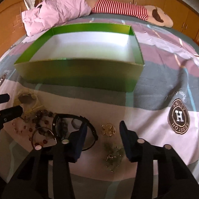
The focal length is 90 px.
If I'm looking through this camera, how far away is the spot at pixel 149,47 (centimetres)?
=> 27.1 cm
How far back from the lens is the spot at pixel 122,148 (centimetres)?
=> 13.1 cm
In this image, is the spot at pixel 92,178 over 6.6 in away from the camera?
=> no
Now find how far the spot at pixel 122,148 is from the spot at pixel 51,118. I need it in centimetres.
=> 13.3 cm
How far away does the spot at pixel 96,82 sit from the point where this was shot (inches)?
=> 6.6 in
